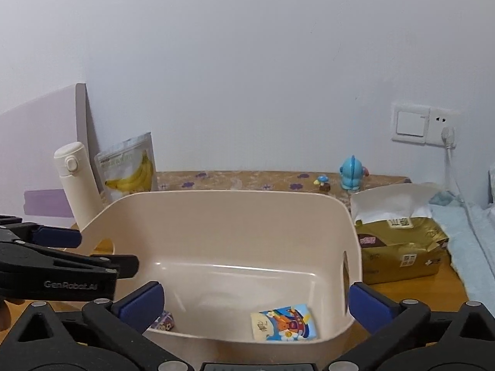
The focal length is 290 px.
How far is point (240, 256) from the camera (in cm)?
39.8
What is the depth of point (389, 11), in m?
0.45
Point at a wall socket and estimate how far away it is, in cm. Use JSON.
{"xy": [438, 128], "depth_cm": 55.7}
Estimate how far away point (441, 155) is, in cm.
59.3
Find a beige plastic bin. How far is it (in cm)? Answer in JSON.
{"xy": [224, 223], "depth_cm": 37.6}
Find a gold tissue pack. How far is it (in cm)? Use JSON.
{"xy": [398, 248], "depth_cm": 33.0}
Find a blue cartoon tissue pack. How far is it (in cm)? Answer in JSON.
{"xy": [284, 322], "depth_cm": 29.5}
